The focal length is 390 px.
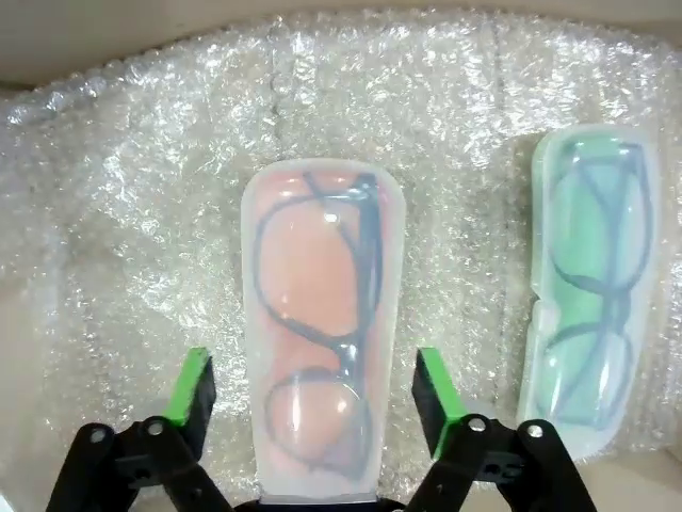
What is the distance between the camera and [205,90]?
14.7 centimetres

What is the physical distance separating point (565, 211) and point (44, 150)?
0.240m

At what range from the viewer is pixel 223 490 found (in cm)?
19.6

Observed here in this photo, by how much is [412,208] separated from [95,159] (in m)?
0.152

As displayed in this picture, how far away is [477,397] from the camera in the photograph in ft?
0.592

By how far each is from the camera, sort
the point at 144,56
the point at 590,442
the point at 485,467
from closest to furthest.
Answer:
1. the point at 485,467
2. the point at 144,56
3. the point at 590,442

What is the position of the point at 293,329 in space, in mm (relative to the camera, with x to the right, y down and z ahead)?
(-21, 29, 166)

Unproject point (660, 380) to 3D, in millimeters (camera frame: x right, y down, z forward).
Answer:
(183, 67, 159)

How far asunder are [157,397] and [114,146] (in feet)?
0.434

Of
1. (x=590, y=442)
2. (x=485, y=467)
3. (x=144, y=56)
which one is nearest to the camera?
(x=485, y=467)

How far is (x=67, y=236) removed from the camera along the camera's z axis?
6.24 inches

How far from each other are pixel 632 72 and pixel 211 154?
204 millimetres

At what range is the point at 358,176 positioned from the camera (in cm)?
15.2

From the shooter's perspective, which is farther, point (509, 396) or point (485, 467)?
point (509, 396)

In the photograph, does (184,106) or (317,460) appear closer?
(184,106)

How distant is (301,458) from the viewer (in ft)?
0.590

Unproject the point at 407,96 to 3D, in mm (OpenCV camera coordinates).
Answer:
(27, -68, 147)

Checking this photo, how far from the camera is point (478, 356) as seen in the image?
0.175m

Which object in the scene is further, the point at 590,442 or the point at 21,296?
the point at 590,442

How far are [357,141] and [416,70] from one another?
3.9cm

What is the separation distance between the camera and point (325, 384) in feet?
0.561

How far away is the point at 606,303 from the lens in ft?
0.461

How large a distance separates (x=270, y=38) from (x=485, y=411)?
20.2cm
